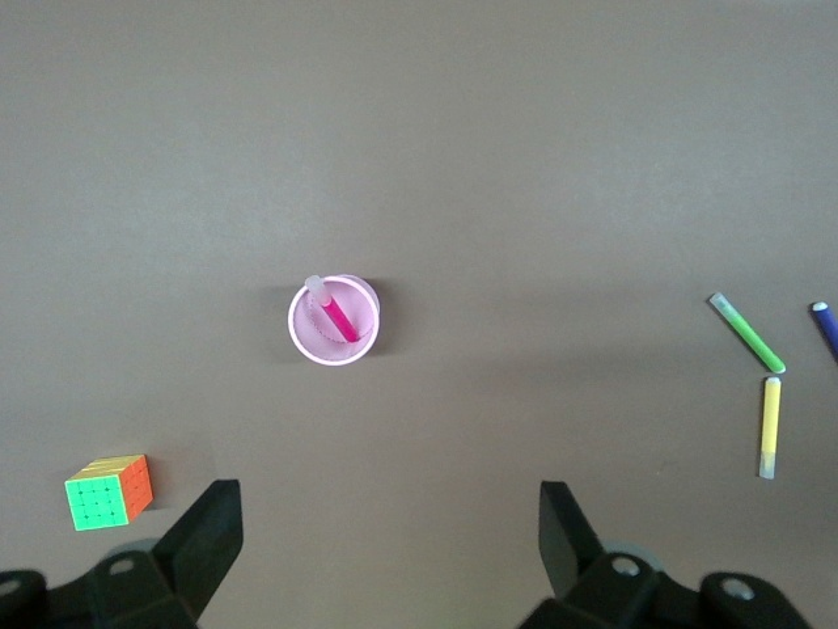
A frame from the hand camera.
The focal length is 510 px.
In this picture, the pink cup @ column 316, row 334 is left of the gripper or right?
left

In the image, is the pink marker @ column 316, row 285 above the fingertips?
yes

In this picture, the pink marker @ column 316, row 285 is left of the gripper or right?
left

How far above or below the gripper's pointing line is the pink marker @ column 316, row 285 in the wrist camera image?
up by 3 in

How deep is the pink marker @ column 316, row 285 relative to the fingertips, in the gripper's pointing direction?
approx. 13 in

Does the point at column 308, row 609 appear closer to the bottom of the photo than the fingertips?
yes

